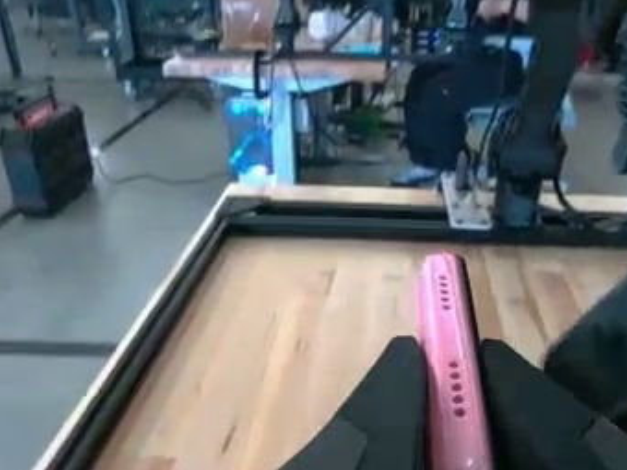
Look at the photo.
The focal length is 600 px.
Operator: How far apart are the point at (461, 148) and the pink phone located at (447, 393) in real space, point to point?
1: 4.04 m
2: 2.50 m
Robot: 2
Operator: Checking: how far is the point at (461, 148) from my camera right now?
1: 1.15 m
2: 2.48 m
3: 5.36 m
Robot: 2
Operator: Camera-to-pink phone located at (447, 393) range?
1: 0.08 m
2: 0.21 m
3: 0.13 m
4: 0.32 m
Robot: 1
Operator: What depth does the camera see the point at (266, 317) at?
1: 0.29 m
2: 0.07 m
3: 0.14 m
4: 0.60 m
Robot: 4
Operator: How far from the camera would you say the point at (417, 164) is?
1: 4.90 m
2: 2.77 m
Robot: 2
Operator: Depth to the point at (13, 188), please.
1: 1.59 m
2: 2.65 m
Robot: 2
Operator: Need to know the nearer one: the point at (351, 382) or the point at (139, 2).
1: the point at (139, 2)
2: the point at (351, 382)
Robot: 2
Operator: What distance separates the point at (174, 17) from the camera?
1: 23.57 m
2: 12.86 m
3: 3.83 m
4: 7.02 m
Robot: 3
